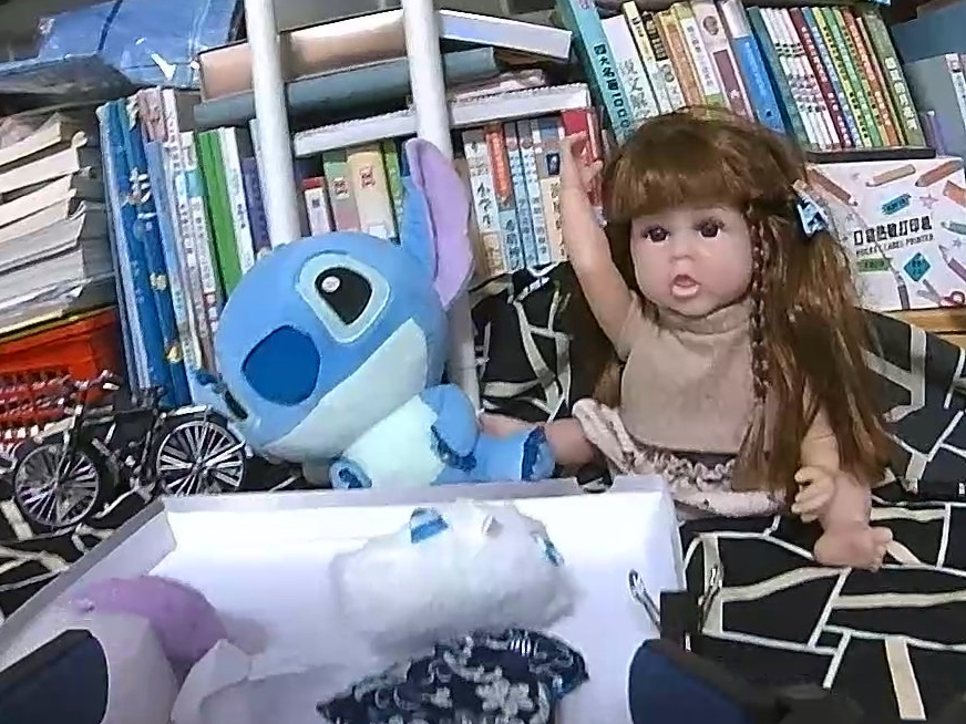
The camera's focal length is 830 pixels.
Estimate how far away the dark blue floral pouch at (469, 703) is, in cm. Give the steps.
Actual size ≈ 7.0 cm
Opposite edges: (348, 688), (557, 715)
Size in the image = √((557 − 348)² + (715 − 688)²) = 211 px
Distance from the camera = focal length × actual size / size in the image = 830 × 7.0 / 211 = 27.5 cm
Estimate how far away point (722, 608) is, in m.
0.348
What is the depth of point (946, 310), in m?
0.440
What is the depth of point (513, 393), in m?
0.544
